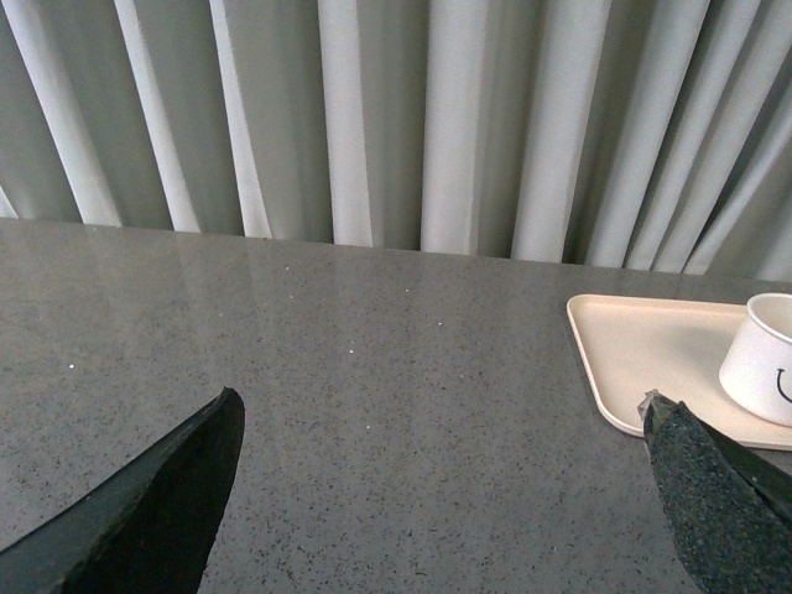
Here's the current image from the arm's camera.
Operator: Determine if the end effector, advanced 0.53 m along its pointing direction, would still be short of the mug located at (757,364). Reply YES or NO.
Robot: NO
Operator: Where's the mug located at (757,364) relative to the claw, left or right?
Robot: Right, judging by the image.
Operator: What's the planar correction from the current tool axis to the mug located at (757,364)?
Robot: Go 0.291 m to the right and 0.175 m down.
